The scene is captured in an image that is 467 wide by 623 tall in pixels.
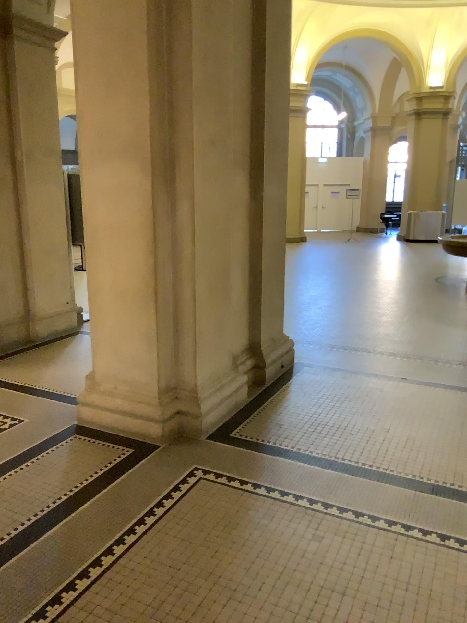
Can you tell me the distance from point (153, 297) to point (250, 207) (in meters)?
1.33

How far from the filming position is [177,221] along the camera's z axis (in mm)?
3299

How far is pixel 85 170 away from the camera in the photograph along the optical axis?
3.28m

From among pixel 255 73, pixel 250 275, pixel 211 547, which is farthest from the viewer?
pixel 250 275

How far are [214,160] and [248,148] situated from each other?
671 millimetres

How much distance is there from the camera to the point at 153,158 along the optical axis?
3.16 metres

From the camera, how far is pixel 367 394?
4.06m

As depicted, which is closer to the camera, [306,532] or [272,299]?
[306,532]

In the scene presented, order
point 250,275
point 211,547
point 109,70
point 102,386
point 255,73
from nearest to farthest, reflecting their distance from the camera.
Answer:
point 211,547, point 109,70, point 102,386, point 255,73, point 250,275

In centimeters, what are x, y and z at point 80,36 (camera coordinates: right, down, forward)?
(-91, -161, 309)

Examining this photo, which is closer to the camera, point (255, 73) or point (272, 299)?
point (255, 73)

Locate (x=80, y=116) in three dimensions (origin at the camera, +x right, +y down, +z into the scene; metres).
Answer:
(-0.95, -1.17, 3.22)

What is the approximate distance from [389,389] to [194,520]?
2.24 meters

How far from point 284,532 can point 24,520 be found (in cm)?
124

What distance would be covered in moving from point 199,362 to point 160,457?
2.24ft

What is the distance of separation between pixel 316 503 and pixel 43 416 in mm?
2057

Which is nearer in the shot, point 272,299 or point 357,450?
point 357,450

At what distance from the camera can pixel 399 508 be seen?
259cm

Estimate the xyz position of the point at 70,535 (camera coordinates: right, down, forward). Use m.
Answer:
(-0.75, 1.07, 2.39)

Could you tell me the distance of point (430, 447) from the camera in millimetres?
3188

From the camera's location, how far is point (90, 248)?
3.46 metres

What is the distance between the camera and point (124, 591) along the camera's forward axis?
2.05 metres

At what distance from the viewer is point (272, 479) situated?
285 centimetres
